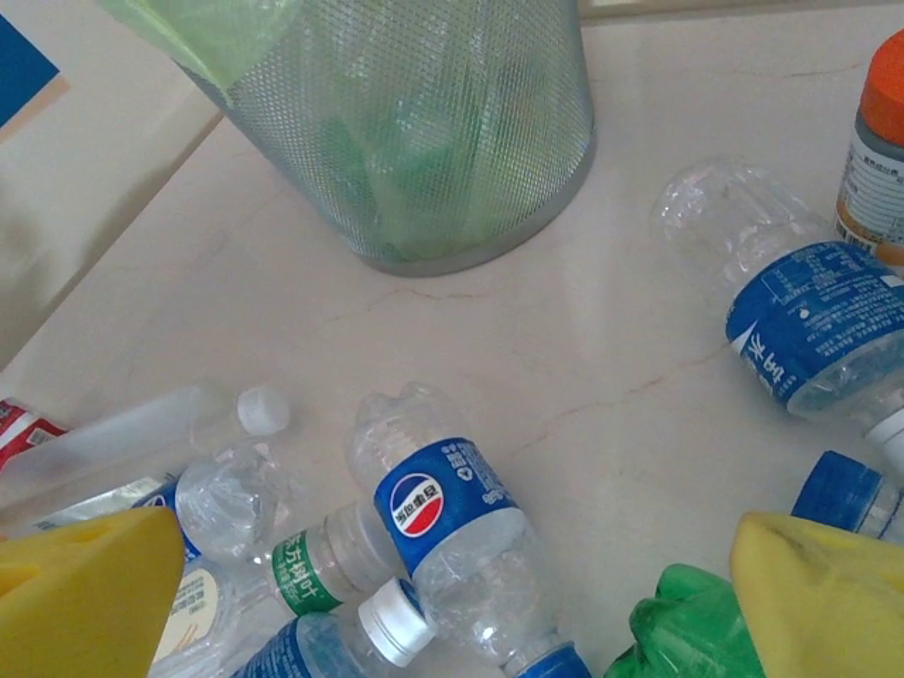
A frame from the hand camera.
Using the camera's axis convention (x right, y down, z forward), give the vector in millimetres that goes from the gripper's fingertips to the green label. (-68, 81, 158)
